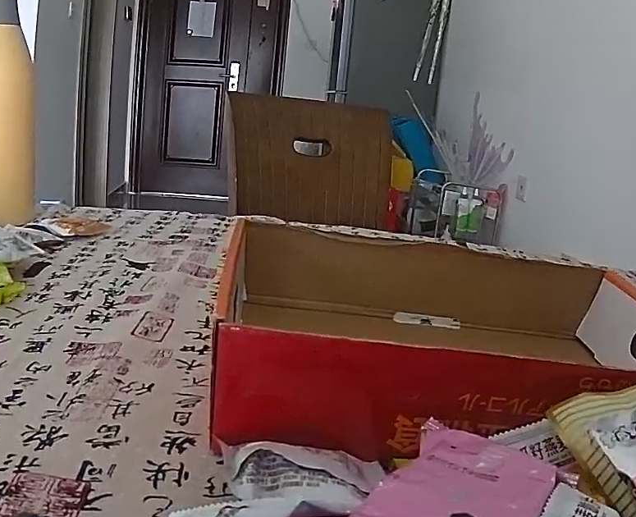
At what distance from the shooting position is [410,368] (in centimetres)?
27.4

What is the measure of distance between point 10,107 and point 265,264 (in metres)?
0.383

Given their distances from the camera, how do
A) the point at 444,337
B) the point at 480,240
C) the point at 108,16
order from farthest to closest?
the point at 108,16 → the point at 480,240 → the point at 444,337

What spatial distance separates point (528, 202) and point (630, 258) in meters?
0.661

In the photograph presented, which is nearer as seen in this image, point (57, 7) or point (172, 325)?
point (172, 325)

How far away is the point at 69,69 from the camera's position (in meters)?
3.108

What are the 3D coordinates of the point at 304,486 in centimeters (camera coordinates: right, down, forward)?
(-0.5, 9.1, 23.4)

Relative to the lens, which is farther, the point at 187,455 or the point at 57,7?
the point at 57,7

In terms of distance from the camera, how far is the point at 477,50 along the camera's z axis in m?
2.643

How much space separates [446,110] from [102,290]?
281.4 cm

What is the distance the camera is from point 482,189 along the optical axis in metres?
2.301

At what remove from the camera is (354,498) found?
0.761 ft

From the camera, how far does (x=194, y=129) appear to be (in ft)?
15.686

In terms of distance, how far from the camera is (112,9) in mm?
3811

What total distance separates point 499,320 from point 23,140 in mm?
553

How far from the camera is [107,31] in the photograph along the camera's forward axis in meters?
3.789

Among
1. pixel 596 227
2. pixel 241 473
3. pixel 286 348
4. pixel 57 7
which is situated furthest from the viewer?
pixel 57 7

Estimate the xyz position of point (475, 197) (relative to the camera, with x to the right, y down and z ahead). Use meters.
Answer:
(0.569, -0.232, 2.175)

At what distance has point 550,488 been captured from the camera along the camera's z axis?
21.5 cm

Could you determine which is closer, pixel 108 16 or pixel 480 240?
pixel 480 240

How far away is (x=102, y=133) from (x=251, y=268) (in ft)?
12.319

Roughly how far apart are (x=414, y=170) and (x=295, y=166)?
62.76 inches

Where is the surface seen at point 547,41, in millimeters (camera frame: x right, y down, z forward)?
(810, -783, 1964)
